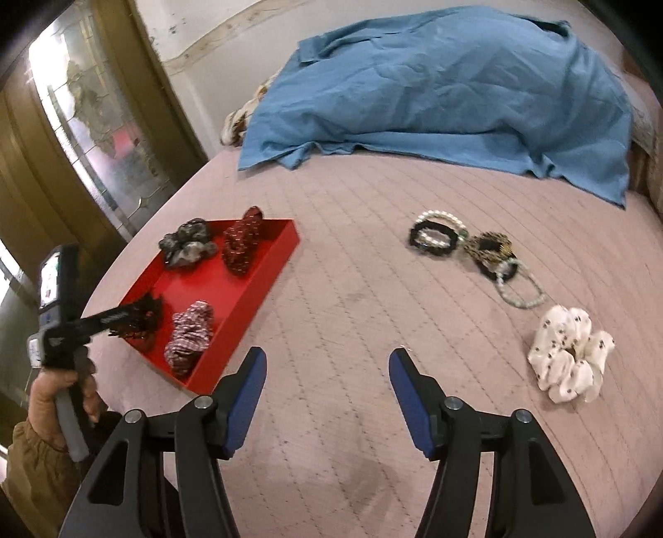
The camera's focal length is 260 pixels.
**Question:** So how long's the dark red dotted scrunchie at <243, 236>, in inches? Format: JSON
**Answer:** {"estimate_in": 3.2}

**Question:** How far away does the blue cloth at <390, 85> sit from the point where this was shot, in inches? Format: JSON
**Answer:** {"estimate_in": 15.1}

